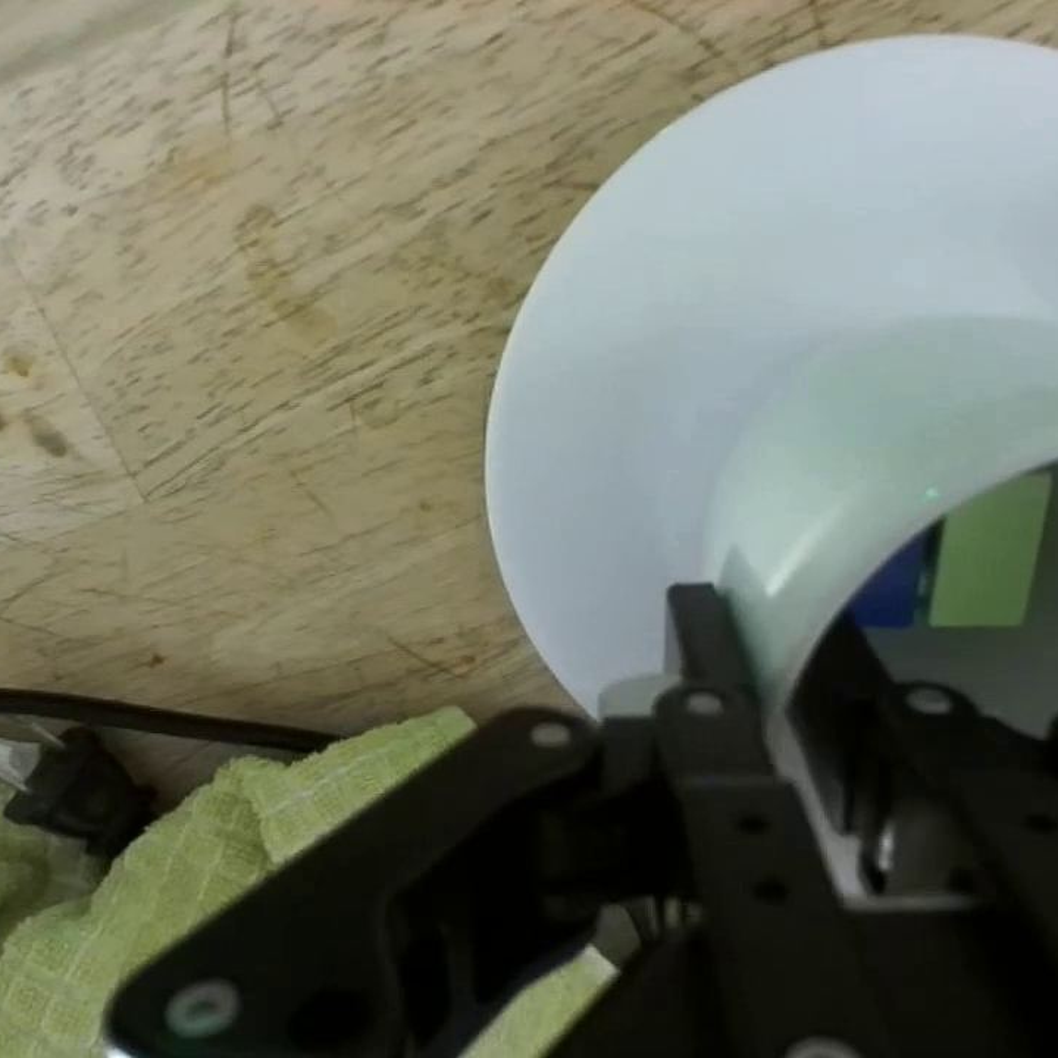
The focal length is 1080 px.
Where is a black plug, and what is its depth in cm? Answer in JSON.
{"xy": [83, 798], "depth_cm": 26.2}
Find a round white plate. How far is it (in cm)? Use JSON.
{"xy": [925, 174], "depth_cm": 20.5}
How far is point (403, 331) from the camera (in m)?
0.23
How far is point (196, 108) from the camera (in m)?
0.22
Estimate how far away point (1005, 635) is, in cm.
20.9
